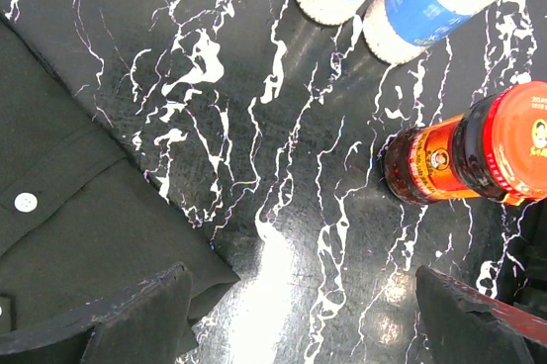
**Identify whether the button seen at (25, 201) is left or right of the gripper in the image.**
I'm going with left.

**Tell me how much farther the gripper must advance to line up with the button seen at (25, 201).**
That'd be 3.0 in.

